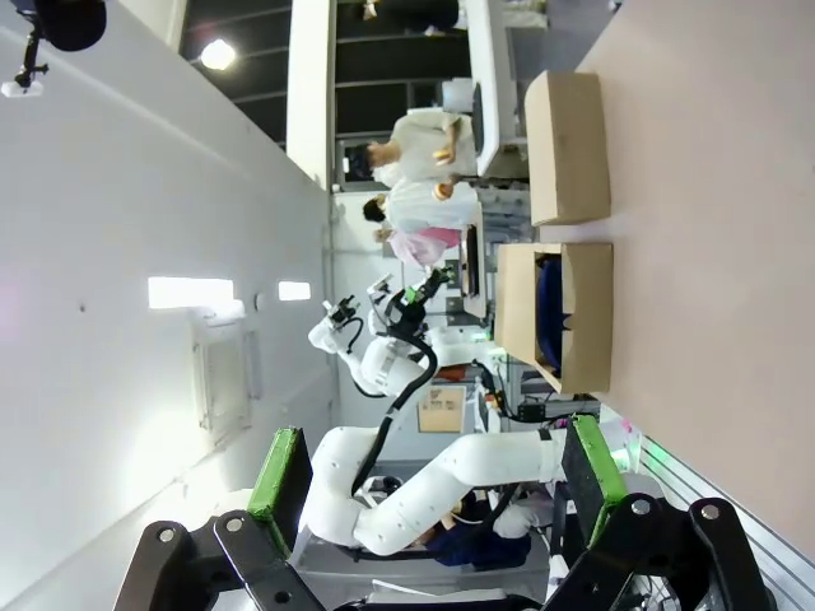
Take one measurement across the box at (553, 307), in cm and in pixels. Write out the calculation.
True size: about 25.1 cm
Endpoints: (553, 245), (553, 387)
Size in pixels = 387 - 245 = 142 px
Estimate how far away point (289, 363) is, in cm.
444.3
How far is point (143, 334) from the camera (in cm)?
217.0
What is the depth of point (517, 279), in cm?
96.6
